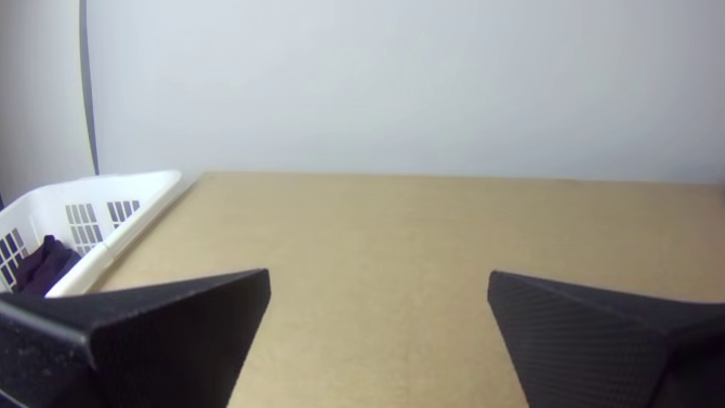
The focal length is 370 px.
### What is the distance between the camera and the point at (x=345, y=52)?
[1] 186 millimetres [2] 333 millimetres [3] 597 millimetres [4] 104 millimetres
3

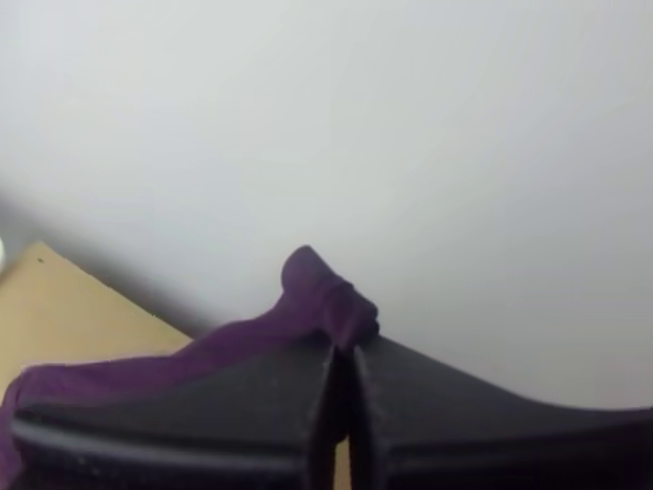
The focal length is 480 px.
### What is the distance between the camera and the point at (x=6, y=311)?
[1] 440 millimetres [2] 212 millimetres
1

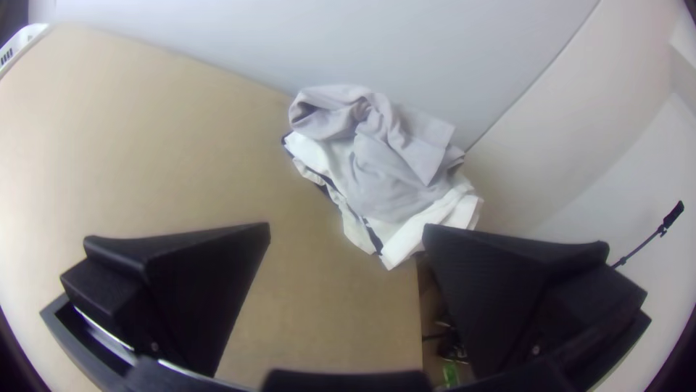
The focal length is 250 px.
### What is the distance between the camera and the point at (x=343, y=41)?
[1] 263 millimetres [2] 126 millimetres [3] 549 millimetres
3

